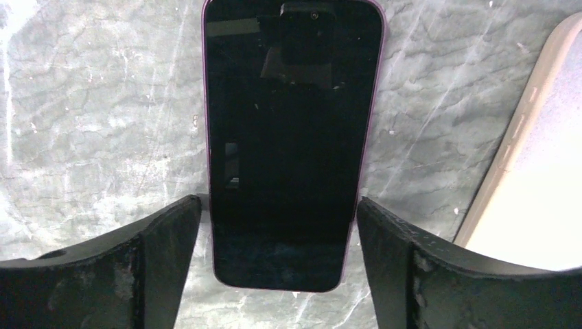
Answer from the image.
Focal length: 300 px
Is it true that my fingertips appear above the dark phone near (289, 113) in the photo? No
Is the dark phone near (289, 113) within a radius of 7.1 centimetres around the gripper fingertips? Yes
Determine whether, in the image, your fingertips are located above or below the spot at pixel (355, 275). Above
